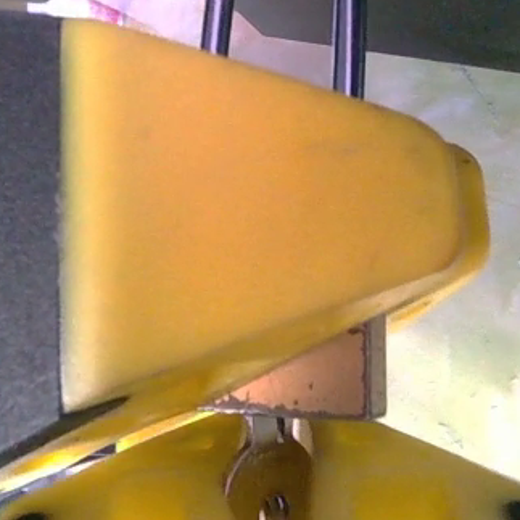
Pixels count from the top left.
- horizontal and vertical gripper correction for the padlock at (311, 382): Right: 3 millimeters / up: 25 millimeters
- the key at (271, 501) z-depth: 79 millimeters
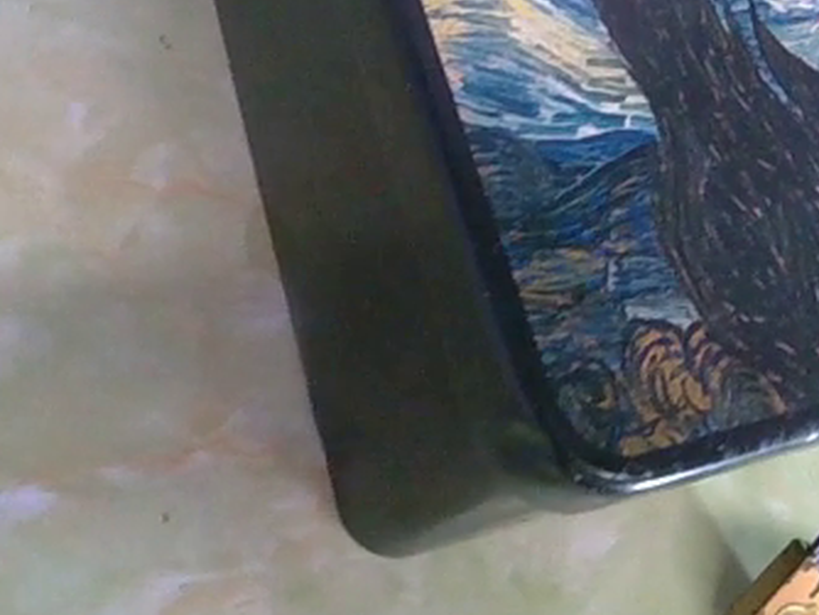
- horizontal and vertical gripper correction for the painted box at (763, 74): Right: 54 millimeters / up: 12 millimeters
- the padlock at (812, 613) z-depth: 205 millimeters
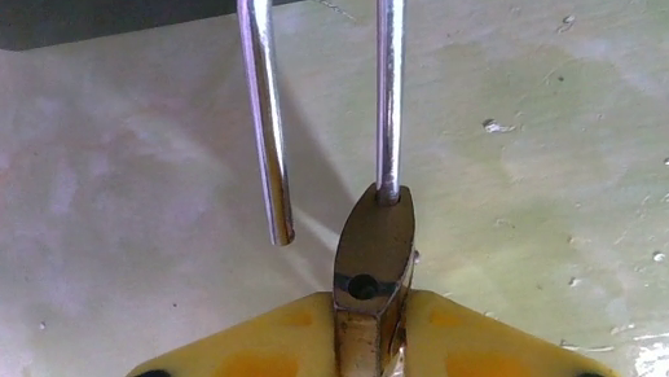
- horizontal and vertical gripper correction for the small brass padlock at (374, 235): Right: 1 millimeter / up: 13 millimeters
- the small brass padlock at (374, 235) z-depth: 89 millimeters
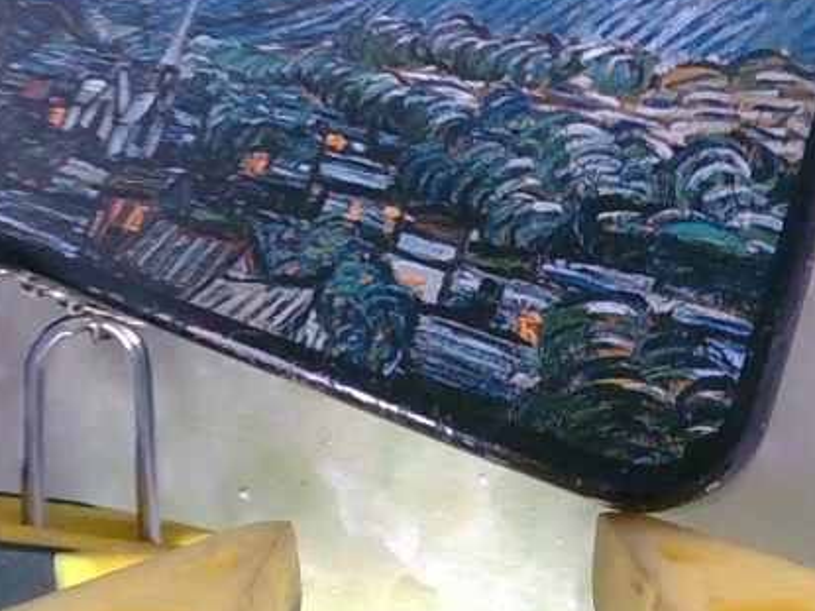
- the painted box at (444, 114) z-depth: 108 millimeters
